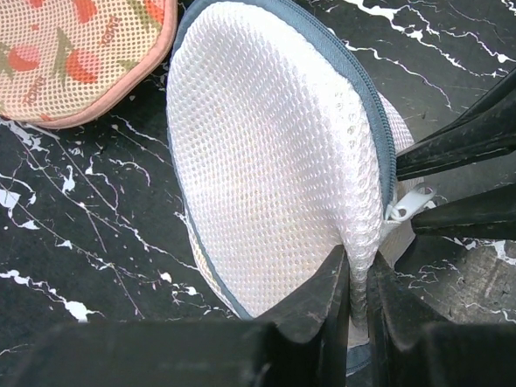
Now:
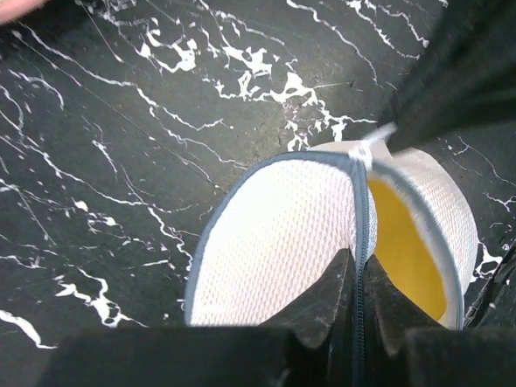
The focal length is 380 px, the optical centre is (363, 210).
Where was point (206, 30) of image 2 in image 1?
hidden
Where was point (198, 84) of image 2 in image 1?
hidden
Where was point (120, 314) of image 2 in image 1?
out of view
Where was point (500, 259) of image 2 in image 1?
out of view
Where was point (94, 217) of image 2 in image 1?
[179, 287]
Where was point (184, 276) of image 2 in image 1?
hidden
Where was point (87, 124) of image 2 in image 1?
[170, 197]
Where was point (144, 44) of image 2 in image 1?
hidden
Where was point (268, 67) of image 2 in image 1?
hidden
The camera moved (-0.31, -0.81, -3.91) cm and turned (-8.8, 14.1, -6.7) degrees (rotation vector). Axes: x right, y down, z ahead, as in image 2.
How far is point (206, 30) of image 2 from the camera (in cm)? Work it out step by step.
Same point in image 1: hidden, so can't triangulate
Depth by eye ~ 29.2 cm
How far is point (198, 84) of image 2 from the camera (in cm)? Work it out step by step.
Same point in image 1: hidden, so can't triangulate
Depth by eye ~ 29.1 cm
